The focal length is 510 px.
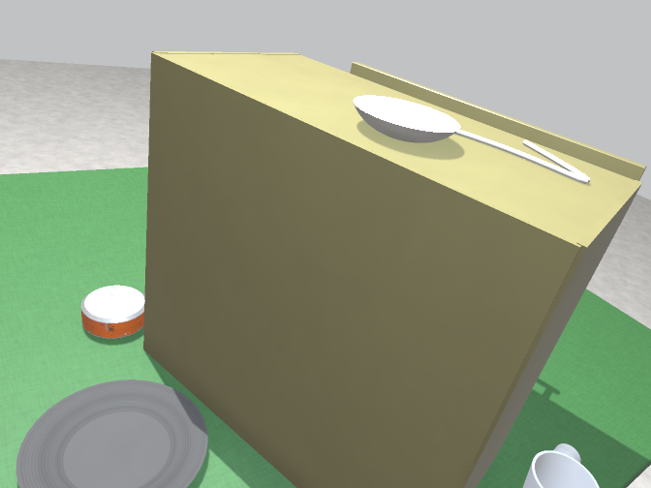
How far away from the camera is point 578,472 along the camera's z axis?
0.553 meters

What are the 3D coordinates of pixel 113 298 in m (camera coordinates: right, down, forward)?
(-0.298, 0.077, 0.732)

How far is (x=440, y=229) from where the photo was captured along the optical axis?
0.363 metres

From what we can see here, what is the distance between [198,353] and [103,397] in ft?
0.392

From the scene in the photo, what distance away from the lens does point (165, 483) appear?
1.751 feet

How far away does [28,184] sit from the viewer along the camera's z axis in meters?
1.035

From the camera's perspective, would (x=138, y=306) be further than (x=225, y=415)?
Yes

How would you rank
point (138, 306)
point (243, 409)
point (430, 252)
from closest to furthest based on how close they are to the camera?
1. point (430, 252)
2. point (243, 409)
3. point (138, 306)

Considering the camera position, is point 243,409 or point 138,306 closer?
point 243,409

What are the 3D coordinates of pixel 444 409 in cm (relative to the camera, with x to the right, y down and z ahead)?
(9.6, 13.3, 40.6)

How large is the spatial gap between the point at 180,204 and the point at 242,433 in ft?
0.910

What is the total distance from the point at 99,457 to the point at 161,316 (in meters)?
0.171

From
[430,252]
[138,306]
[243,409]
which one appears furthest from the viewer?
[138,306]

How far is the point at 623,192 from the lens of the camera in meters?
0.425

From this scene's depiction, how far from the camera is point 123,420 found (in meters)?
0.598

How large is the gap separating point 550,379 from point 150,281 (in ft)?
2.075

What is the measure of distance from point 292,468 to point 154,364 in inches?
9.56

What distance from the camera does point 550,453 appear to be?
0.560 metres

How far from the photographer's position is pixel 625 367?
2.886 feet

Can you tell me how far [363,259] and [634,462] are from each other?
565 millimetres

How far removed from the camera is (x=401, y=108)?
0.473 metres

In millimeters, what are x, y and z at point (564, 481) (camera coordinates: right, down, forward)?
(271, 270, 566)
